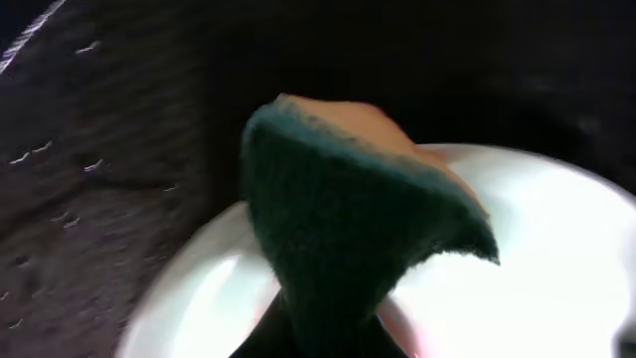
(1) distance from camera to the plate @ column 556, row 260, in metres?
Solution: Approx. 0.111 m
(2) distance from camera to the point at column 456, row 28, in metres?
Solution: Approx. 0.090 m
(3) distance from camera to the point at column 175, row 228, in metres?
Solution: Approx. 0.101 m
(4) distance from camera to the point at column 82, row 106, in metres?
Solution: Approx. 0.090 m
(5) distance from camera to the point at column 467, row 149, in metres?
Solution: Approx. 0.099 m
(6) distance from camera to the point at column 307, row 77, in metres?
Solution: Approx. 0.092 m
